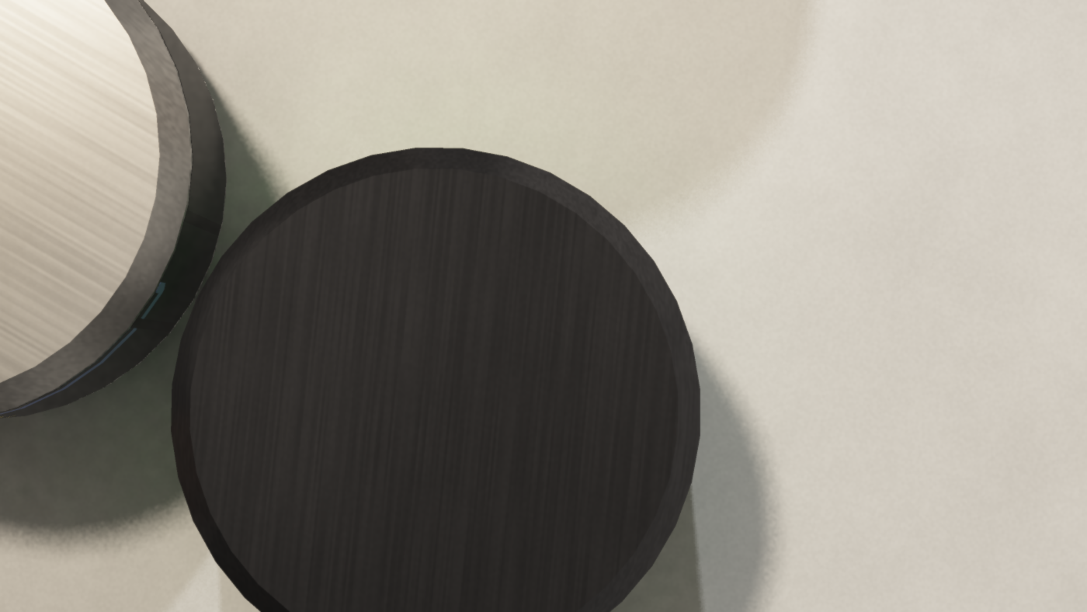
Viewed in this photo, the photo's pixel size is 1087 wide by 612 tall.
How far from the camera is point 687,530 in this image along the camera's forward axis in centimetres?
26.4

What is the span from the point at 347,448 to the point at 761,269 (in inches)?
3.33

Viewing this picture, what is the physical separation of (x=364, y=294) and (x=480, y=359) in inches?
0.83

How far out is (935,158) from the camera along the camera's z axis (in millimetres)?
267

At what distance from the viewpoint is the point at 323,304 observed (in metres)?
0.230

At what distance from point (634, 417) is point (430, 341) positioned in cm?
3.4

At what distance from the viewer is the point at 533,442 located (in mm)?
229

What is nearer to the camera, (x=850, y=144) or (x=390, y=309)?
(x=390, y=309)

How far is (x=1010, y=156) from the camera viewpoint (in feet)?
0.875

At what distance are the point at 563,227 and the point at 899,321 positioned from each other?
0.237ft

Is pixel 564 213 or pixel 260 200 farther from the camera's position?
pixel 260 200

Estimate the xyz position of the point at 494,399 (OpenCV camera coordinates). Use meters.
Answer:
(-0.008, 0.015, 0.230)

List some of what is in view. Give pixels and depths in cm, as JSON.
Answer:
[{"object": "can", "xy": [435, 394], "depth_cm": 23.0}]

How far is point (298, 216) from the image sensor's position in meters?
0.231

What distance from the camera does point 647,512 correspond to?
0.751 ft

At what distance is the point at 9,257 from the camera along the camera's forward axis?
230 millimetres

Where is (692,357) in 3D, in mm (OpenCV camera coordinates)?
(24, 8, 234)

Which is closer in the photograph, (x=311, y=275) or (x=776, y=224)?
(x=311, y=275)
